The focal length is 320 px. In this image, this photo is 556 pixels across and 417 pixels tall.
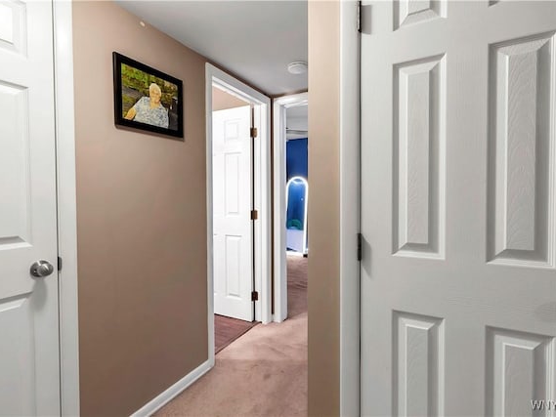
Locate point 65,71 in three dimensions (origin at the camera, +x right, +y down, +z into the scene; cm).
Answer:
(-93, -60, 137)

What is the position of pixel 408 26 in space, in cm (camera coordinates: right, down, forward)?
(42, -58, 101)

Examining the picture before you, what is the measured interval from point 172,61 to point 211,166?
0.71 metres

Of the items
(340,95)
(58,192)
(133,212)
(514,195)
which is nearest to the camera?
(514,195)

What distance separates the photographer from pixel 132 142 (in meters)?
1.68

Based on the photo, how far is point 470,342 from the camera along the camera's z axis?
962 mm

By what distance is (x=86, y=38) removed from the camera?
1444mm

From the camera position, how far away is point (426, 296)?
1.02 metres

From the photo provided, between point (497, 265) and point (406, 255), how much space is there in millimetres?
250

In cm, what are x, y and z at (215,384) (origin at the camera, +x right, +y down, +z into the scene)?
(-41, 116, 208)

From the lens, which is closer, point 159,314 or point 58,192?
point 58,192

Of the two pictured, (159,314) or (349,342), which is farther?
(159,314)

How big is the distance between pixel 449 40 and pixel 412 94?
6.9 inches

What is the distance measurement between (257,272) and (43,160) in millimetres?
2053

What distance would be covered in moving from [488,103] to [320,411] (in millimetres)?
1186

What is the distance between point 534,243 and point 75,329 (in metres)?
1.76

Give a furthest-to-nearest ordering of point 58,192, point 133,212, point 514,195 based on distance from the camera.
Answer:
point 133,212 → point 58,192 → point 514,195

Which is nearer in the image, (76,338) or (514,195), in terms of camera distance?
(514,195)

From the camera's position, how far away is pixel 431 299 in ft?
3.31

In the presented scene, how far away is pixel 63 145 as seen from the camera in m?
1.37

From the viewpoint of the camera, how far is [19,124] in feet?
4.06

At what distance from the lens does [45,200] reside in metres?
1.32

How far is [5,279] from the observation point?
1.21m
